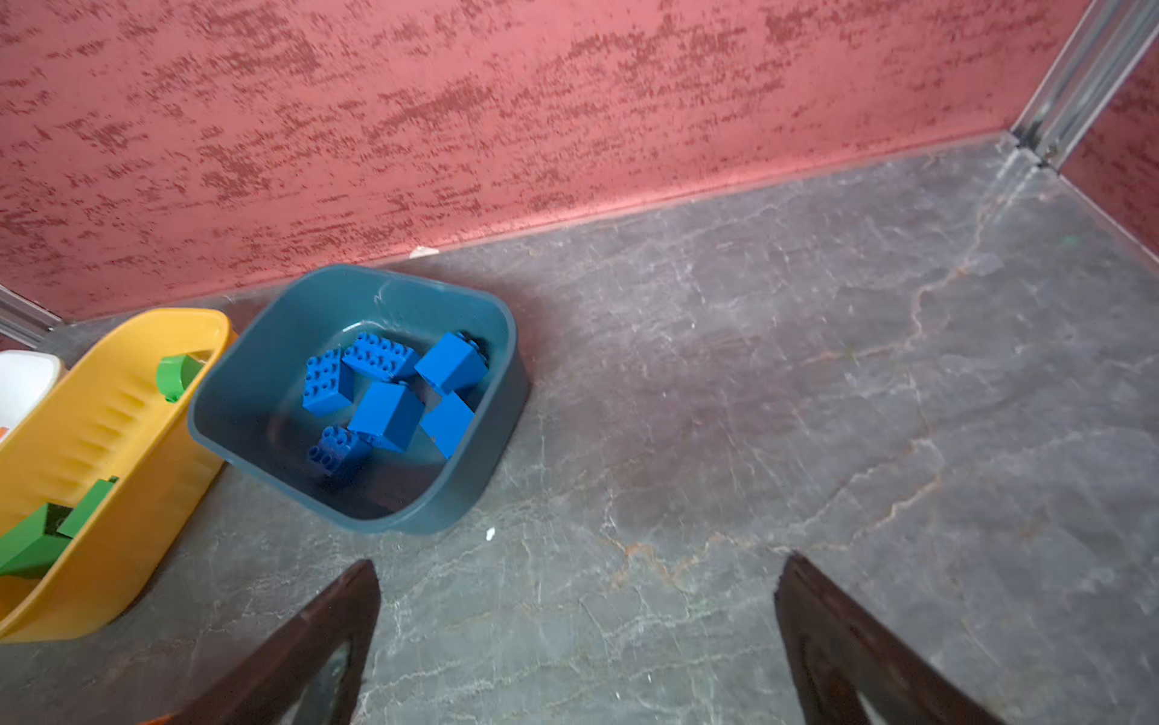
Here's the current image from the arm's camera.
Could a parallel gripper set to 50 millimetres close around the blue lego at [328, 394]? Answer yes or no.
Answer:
Yes
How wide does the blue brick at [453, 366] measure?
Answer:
44 millimetres
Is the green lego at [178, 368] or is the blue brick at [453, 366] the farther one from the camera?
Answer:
The green lego
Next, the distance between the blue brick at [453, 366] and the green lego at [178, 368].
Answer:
294 millimetres
